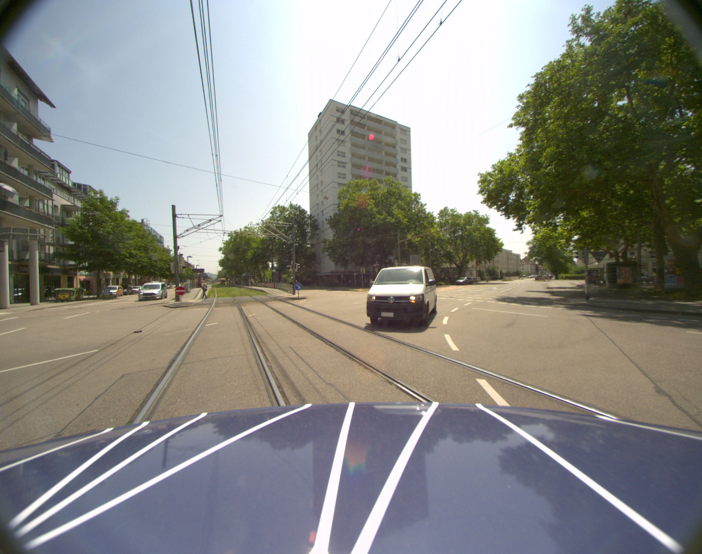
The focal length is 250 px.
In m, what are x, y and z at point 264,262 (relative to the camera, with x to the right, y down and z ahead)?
(-23.15, -4.52, 64.64)

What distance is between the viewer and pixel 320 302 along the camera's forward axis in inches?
666

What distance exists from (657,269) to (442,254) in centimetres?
4003

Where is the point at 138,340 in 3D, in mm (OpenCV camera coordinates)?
(-6473, 1838, 7451)

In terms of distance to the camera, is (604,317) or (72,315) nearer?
(604,317)

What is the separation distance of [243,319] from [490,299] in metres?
14.9

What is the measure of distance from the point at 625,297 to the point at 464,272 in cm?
5463

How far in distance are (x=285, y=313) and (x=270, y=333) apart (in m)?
4.63

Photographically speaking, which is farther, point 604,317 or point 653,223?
point 653,223

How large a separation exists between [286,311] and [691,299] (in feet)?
72.6

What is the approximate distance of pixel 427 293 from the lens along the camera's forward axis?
8.21 m

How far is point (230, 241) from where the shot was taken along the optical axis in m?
74.8

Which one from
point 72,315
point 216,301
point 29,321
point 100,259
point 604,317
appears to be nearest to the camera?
point 604,317

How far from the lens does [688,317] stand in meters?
9.44

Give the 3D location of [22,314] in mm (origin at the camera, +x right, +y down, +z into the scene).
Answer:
(-21805, 2319, 16309)

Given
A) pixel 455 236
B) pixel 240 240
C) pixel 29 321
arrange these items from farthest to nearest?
1. pixel 240 240
2. pixel 455 236
3. pixel 29 321

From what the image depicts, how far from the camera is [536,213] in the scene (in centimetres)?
2439

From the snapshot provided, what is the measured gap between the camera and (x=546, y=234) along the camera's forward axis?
116ft

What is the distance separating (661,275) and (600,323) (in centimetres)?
2188

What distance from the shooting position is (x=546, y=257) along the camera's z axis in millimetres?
79496

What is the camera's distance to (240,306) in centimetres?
1584

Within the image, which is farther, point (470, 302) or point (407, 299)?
point (470, 302)

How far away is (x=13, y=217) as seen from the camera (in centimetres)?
1839
